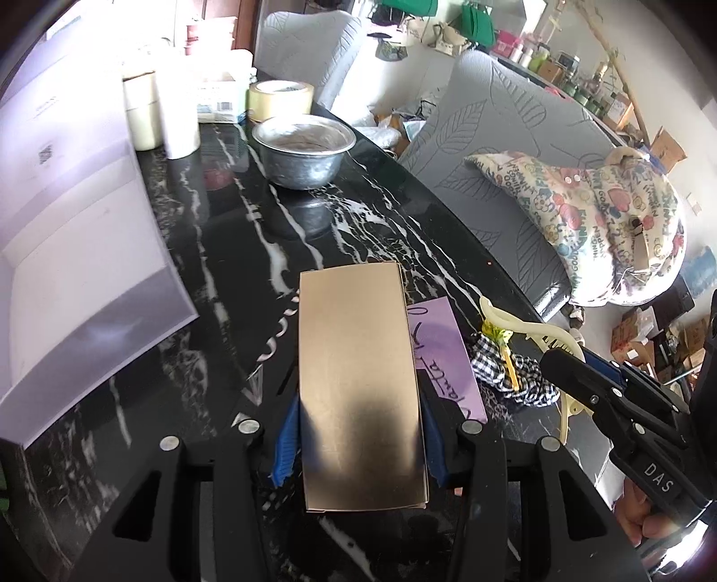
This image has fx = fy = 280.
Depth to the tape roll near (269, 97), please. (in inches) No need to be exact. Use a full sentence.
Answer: The estimated depth of the tape roll near (269, 97) from the camera is 12 inches.
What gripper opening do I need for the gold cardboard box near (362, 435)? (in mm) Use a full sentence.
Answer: Width-wise, the gold cardboard box near (362, 435) comes in at 43 millimetres.
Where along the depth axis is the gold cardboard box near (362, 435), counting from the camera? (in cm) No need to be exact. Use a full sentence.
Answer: The distance from the camera to the gold cardboard box near (362, 435) is 9 centimetres.
